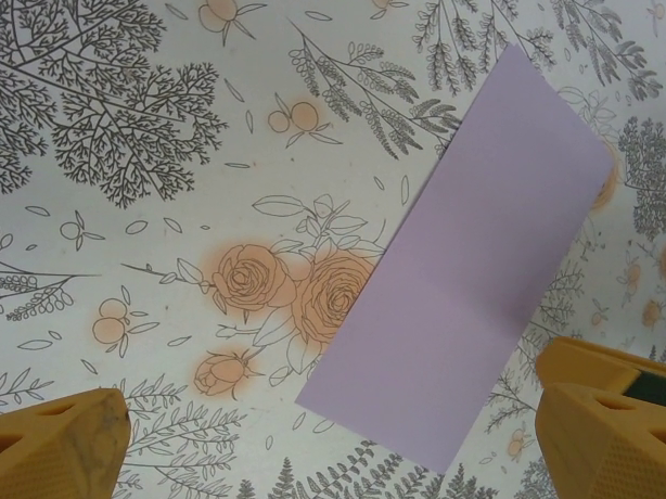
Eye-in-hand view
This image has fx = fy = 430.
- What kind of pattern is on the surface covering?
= flowers, leaves and branches
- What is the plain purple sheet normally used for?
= writing, drawing or crafts
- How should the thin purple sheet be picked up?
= gently by an edge, without creasing it
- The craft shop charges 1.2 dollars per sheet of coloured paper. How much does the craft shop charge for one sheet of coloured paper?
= It charges 1.2 dollars per sheet.
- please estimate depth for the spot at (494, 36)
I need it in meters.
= 0.202
